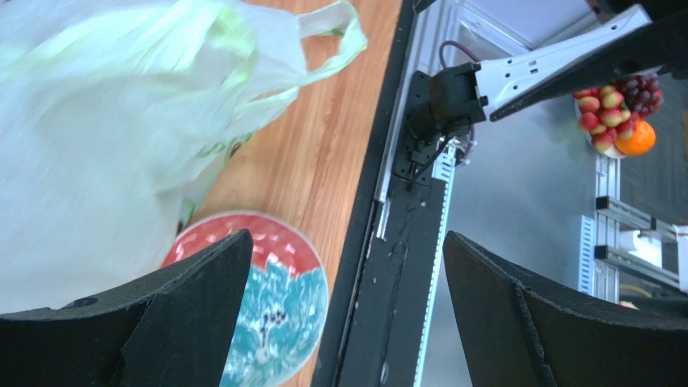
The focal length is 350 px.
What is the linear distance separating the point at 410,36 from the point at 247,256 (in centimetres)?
60.7

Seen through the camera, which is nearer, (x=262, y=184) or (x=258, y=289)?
(x=258, y=289)

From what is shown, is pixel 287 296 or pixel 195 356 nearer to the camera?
pixel 195 356

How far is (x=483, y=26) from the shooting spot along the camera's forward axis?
0.71 metres

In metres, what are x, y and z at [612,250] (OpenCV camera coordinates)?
(0.555, 0.114, 0.727)

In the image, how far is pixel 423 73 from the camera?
0.61 meters

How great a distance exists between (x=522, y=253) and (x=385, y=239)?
0.29 m

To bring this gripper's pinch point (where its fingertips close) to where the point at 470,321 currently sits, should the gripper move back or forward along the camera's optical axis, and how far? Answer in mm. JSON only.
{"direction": "back", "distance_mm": 33}

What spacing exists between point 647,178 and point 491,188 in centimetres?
52.5

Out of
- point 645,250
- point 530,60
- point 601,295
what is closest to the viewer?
point 530,60

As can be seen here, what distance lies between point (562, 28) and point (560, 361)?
2.829 feet

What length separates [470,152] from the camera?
626 mm

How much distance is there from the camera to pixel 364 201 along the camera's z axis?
0.54 meters

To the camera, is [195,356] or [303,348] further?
[303,348]

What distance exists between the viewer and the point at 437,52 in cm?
64.4

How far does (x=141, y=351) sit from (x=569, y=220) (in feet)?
2.67

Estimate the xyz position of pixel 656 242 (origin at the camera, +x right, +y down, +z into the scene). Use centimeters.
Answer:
(71.9, 10.6, 80.8)

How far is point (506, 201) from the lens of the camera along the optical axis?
25.56 inches

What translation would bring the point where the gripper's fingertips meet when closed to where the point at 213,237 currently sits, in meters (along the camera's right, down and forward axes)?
(-0.164, 0.031, 0.275)

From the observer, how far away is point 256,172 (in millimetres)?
475

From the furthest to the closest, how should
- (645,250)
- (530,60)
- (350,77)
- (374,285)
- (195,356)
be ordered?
1. (645,250)
2. (350,77)
3. (374,285)
4. (530,60)
5. (195,356)

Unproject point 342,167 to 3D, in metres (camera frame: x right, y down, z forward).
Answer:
(-0.009, -0.044, 0.529)

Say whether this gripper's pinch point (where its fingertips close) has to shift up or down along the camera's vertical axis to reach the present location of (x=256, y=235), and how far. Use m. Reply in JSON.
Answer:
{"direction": "down", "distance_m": 0.030}

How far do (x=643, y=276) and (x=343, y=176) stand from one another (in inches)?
28.93

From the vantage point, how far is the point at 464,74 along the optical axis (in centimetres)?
45.3

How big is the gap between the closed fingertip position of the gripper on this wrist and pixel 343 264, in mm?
371

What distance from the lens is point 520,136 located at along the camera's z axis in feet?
2.28
